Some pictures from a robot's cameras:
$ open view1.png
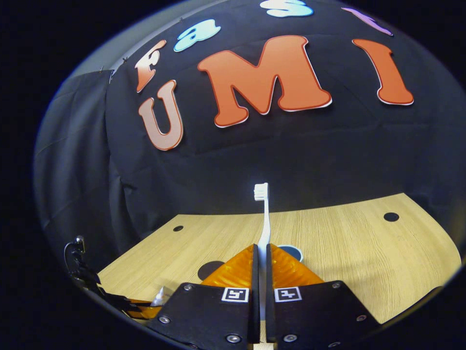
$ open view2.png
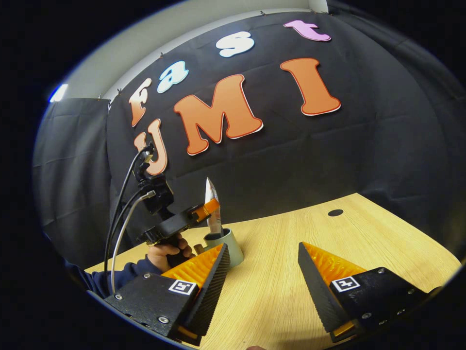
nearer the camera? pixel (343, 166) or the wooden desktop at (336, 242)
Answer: the wooden desktop at (336, 242)
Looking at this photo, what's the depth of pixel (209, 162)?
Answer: approx. 709 millimetres
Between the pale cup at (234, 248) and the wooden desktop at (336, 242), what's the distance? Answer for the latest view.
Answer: approx. 255 millimetres
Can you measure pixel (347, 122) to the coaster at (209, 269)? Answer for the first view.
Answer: approx. 616 millimetres
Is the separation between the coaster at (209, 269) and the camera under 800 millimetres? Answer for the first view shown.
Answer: yes
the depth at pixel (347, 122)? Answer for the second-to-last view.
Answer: approx. 338 millimetres
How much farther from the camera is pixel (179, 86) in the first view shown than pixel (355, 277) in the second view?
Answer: 453 millimetres
